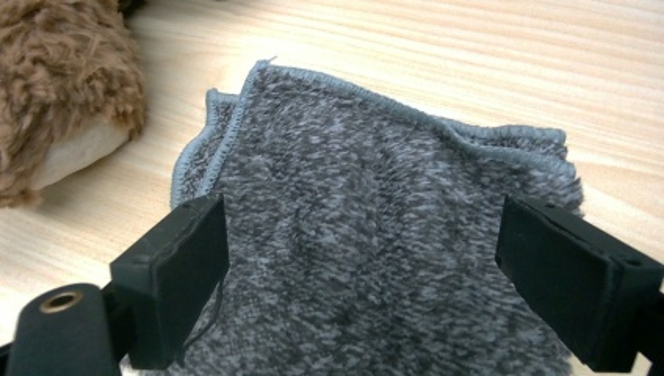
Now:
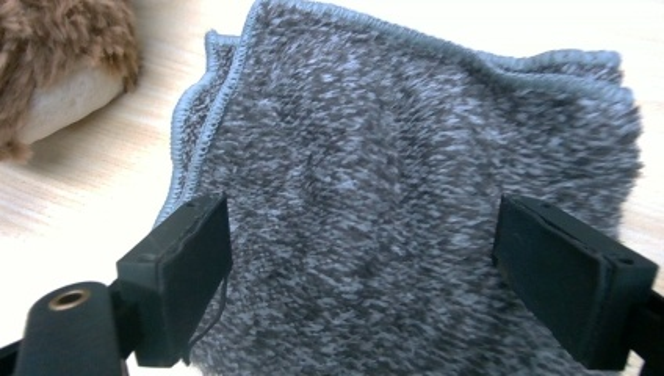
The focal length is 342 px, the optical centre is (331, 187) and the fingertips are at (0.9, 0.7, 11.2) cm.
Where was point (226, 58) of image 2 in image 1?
[224, 114]
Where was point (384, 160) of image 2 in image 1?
[363, 216]
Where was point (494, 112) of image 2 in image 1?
[461, 174]
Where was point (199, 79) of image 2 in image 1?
[199, 132]
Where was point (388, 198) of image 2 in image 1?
[366, 251]
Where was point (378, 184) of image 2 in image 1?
[357, 238]
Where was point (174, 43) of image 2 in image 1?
[178, 96]
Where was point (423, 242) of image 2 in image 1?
[396, 292]
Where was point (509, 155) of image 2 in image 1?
[475, 214]
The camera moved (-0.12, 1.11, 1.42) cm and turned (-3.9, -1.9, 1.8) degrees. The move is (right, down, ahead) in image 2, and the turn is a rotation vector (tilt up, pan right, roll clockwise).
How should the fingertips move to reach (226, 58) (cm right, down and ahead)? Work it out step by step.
In image 1: (224, 114)
Lens distortion: small
Without the rotation = (224, 114) rotated by (3.9, 1.9, -1.8) degrees = (232, 93)
Shift in y = 93 − 58 = 35 px
Pixels from centre = 93 − 187 = -94 px
Depth = (focal length × move down − pixels from centre × move ahead) ÷ shift = (342 × 1.11 − (-94) × 1.42) ÷ 35 = (379.62 − (-133.48)) ÷ 35 = 513.1 ÷ 35 = 14.7 cm
Right of the camera = (x − centre x) × depth ÷ focal length = (226 − 331) × 14.7 ÷ 342 = -4.5 cm
Down from the camera = (y − centre y) × depth ÷ focal length = (58 − 187) × 14.7 ÷ 342 = -5.5 cm
Offset = (right, down, depth) − fingertips = (-4.5, -5.5, 14.7) − (0.9, 0.7, 11.2) = (-5.4, -6.2, 3.5) cm
Is that point where the fingertips would close? no
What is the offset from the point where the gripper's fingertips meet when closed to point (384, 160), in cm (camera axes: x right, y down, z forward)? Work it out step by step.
In image 1: (363, 216)
Lens distortion: small
Without the rotation = (363, 216) rotated by (3.9, 1.9, -1.8) degrees = (375, 192)
Shift in y = 192 − 160 = 32 px
Pixels from centre = 192 − 187 = 5 px
Depth = (focal length × move down − pixels from centre × move ahead) ÷ shift = (342 × 1.11 − 5 × 1.42) ÷ 32 = (379.62 − 7.1) ÷ 32 = 372.52 ÷ 32 = 11.6 cm
Right of the camera = (x − centre x) × depth ÷ focal length = (384 − 331) × 11.6 ÷ 342 = 1.8 cm
Down from the camera = (y − centre y) × depth ÷ focal length = (160 − 187) × 11.6 ÷ 342 = -0.9 cm
Offset = (right, down, depth) − fingertips = (1.8, -0.9, 11.6) − (0.9, 0.7, 11.2) = (0.9, -1.6, 0.4) cm
Is that point where the fingertips would close? maybe
